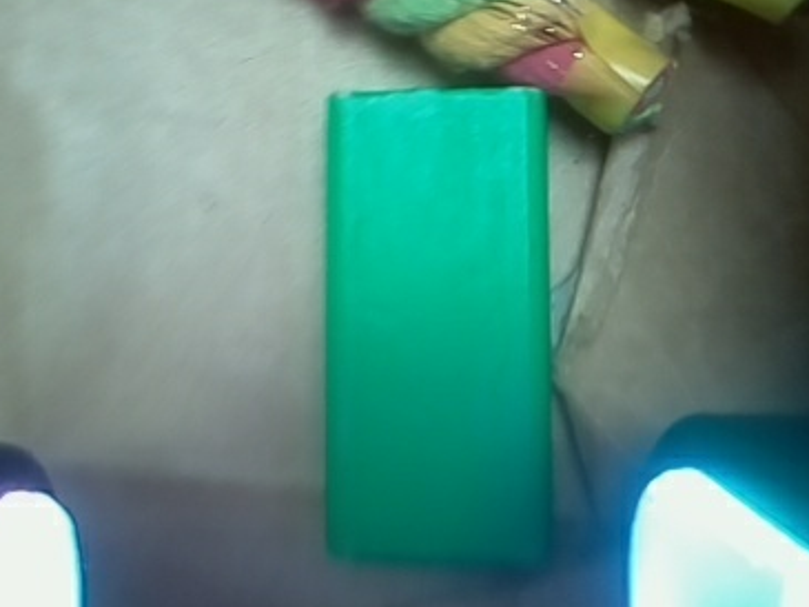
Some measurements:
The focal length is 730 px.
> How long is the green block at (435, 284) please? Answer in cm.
Around 6.1 centimeters, longest side.
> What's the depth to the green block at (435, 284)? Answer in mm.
About 95 millimeters.
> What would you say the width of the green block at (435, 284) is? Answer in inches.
Just about 1.1 inches.
